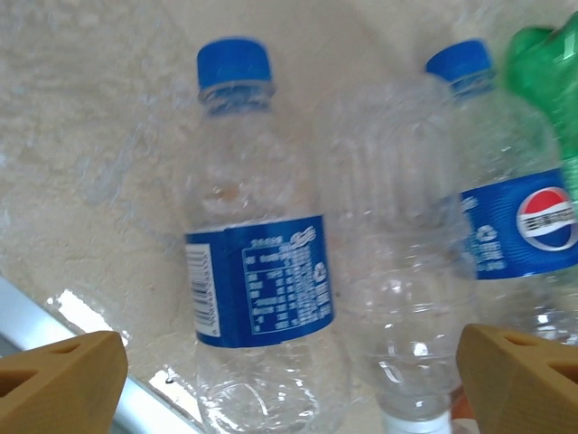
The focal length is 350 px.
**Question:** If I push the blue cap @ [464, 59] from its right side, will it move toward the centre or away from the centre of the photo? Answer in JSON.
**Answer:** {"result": "toward the centre"}

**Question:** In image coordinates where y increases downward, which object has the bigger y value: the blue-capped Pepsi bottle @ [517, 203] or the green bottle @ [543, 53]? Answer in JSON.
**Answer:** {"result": "the blue-capped Pepsi bottle"}

